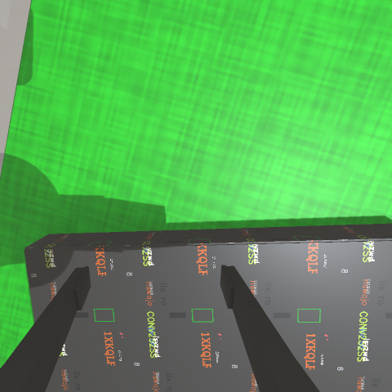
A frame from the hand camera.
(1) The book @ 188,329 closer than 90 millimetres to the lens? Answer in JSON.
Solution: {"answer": false}
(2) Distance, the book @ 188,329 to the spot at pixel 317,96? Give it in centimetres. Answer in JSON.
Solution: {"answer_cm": 16.5}
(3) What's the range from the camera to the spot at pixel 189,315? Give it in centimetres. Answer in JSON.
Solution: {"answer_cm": 17.0}
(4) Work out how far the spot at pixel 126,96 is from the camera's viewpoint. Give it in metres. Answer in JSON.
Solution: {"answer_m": 0.177}
